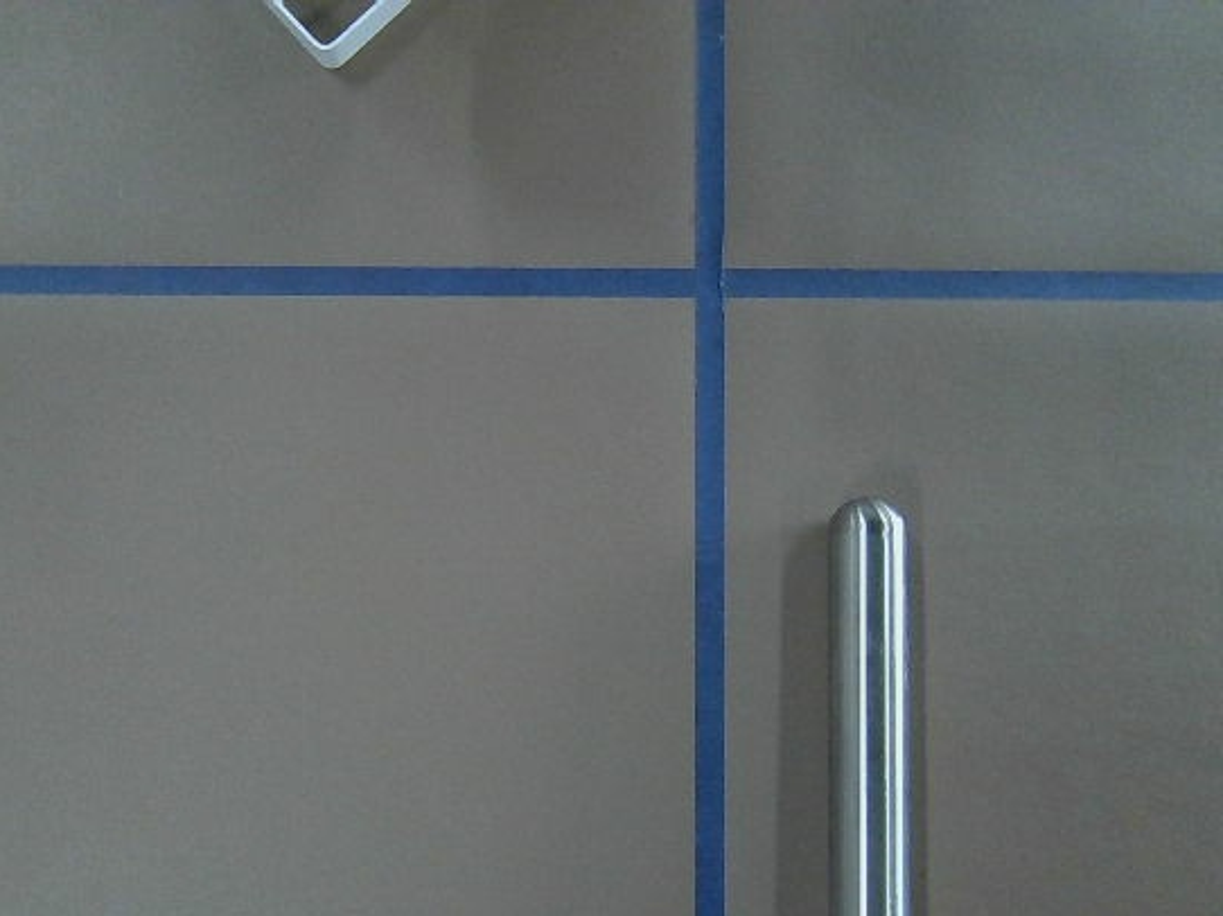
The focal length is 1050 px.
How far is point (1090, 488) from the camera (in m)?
0.356
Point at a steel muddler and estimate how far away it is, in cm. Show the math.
Position in the image: (869, 777)
Opposite edges: (831, 790), (912, 790)
Span in the image = 912 - 831 = 81 px
Actual span ≈ 2.6 cm
Distance = focal length × actual span / span in the image = 1050 × 2.6 / 81 = 33.7 cm
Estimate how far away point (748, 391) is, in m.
0.356
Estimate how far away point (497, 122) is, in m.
0.357
